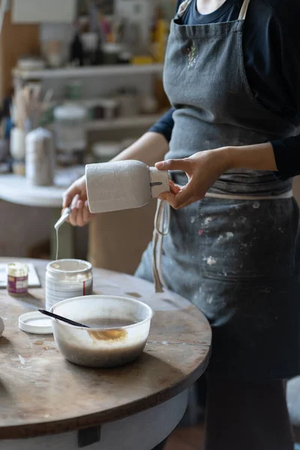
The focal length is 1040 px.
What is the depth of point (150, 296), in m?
2.145
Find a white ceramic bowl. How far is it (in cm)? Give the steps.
Location: (102, 337)
Edge pixels: (53, 331), (149, 328)
Span in pixels = sqrt((149 - 53)**2 + (331 - 328)**2) = 96 px
Real span ~ 16.6 cm
Distance from the camera = focal length * real span / span in pixels = 1040 * 16.6 / 96 = 179.8 cm
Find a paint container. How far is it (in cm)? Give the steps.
Location: (40, 157)
Edge pixels: (39, 128), (40, 185)
Span in pixels = sqrt((40 - 39)**2 + (185 - 128)**2) = 57 px
Real span ~ 18.0 cm
Distance from the camera = focal length * real span / span in pixels = 1040 * 18.0 / 57 = 328.4 cm
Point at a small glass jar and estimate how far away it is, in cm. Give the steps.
Location: (67, 280)
Edge pixels: (46, 293), (91, 266)
Span in pixels = sqrt((91 - 46)**2 + (293 - 266)**2) = 52 px
Real span ~ 10.3 cm
Distance from the camera = focal length * real span / span in pixels = 1040 * 10.3 / 52 = 206.0 cm
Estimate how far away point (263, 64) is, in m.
1.975
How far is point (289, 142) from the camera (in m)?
1.976
